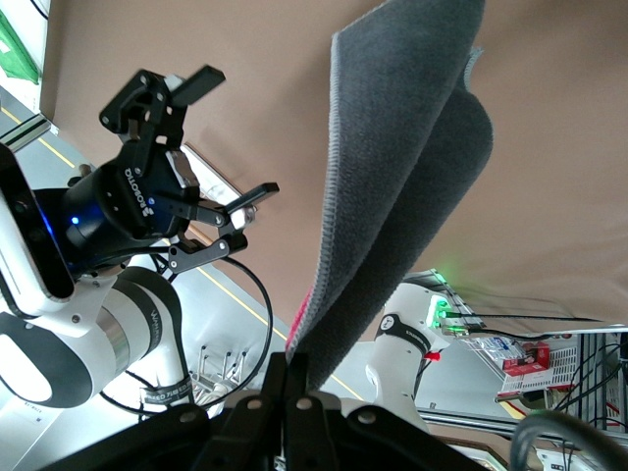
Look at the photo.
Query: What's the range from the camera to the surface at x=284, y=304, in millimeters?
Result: I'd estimate 1390 millimeters.
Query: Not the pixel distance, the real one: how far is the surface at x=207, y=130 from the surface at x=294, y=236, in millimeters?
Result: Best guess: 343 millimeters.
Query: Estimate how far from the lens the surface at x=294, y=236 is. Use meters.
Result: 1.011 meters from the camera.
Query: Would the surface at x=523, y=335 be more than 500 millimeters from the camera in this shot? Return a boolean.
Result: true
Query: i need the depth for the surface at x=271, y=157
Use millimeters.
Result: Roughly 821 millimeters.
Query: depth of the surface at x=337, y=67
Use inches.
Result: Close to 6.5 inches.
